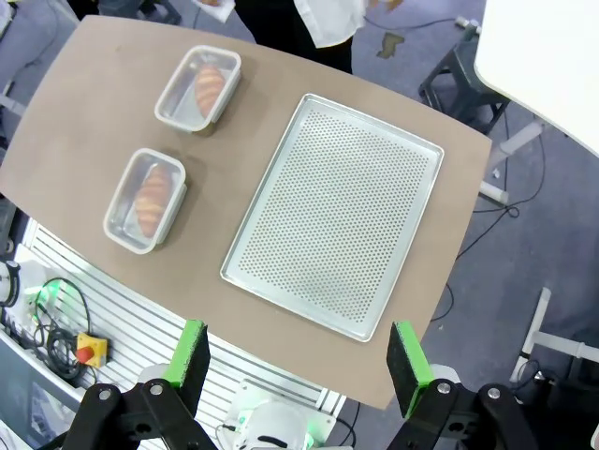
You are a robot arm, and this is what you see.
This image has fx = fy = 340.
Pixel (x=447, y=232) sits 62.1 centimeters from the camera.
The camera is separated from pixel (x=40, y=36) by 167.6 centimeters.
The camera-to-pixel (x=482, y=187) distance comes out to 145.9 centimeters.
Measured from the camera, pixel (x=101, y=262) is 65.8 centimeters away.
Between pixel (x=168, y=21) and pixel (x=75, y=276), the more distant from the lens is pixel (x=168, y=21).
